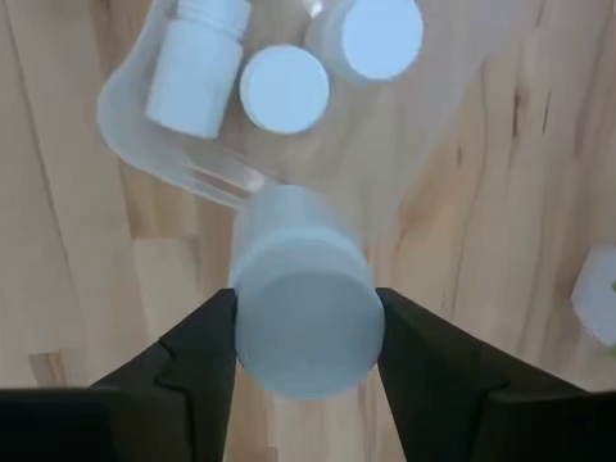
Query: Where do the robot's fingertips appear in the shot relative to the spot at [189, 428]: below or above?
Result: Above
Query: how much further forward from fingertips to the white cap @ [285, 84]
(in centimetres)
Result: 9.3 centimetres
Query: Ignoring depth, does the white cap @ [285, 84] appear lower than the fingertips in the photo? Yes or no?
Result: No
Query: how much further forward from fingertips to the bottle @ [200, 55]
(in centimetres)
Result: 12.1 centimetres
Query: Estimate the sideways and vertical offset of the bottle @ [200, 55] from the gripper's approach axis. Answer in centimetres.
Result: Left: 4.3 centimetres, then up: 6.6 centimetres
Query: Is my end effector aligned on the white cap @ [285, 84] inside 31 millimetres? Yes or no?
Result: No
